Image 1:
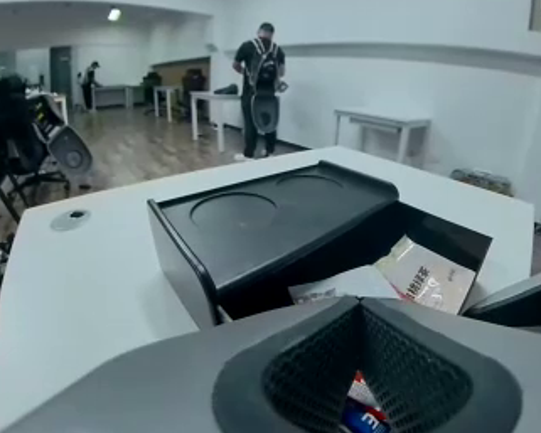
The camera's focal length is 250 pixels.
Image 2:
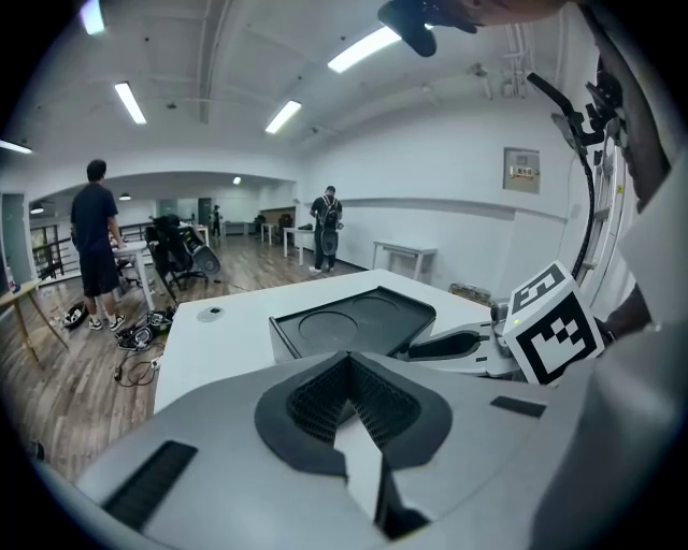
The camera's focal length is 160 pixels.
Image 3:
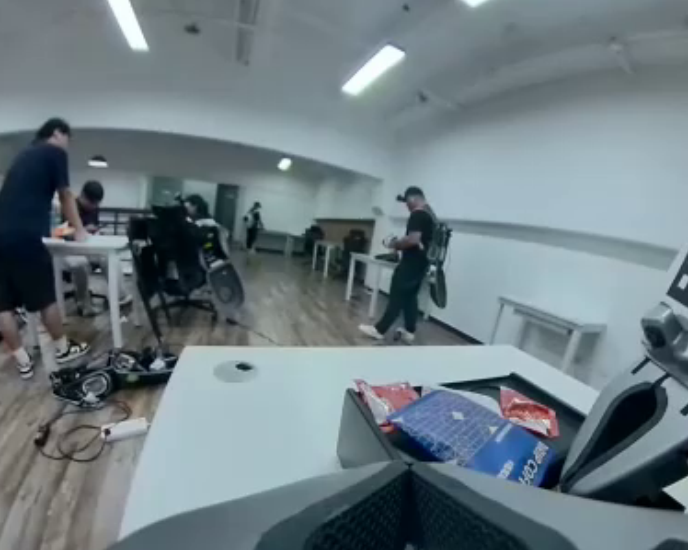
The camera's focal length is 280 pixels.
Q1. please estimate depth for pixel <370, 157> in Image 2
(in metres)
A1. Its depth is about 2.67 meters.

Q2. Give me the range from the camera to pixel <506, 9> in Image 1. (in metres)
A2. I'd say 1.03 meters.

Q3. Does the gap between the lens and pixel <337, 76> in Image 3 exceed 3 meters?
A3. yes

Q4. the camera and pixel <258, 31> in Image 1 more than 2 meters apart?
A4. yes

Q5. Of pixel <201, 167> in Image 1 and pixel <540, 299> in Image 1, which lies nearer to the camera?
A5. Pixel <540, 299> in Image 1, I think.

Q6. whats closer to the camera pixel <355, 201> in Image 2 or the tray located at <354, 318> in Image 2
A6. The tray located at <354, 318> in Image 2, by the look of it.

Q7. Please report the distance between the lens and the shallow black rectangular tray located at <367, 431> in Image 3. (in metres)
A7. Depth: 0.19 meters.

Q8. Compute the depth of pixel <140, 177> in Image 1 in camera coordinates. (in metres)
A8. Depth: 2.66 meters.

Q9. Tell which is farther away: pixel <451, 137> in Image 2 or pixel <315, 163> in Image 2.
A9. Pixel <315, 163> in Image 2 is deeper.

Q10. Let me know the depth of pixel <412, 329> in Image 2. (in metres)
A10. It's 0.23 meters away.

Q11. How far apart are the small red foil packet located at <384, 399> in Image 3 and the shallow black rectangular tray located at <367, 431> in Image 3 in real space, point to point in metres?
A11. ~0.04 meters

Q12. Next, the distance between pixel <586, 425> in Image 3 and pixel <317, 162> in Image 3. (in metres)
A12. Straight line: 4.89 meters.

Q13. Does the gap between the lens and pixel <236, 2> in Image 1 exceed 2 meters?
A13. yes

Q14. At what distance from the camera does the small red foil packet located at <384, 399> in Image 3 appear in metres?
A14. Around 0.22 meters.

